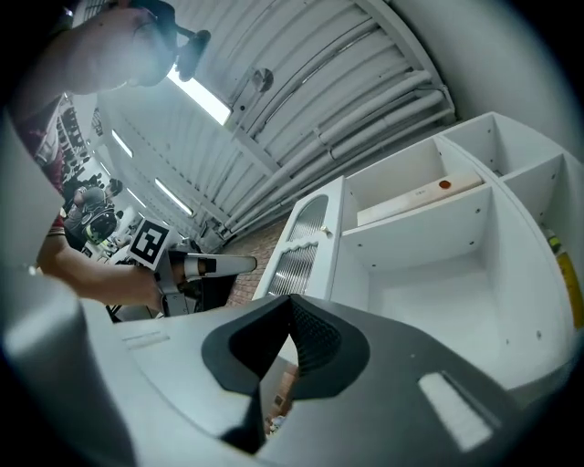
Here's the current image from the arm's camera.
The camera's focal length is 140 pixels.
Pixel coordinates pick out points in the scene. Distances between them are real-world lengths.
A straight line from point column 240, row 107 to point column 333, row 153 would be 48 inches long.
A straight line from point column 388, row 133 to point column 205, row 235 would be 168 inches long.
A straight line from point column 243, row 170 to point column 358, row 190 would be 73 inches long.
In this image, the depth of point column 205, row 235 is roughly 139 inches.
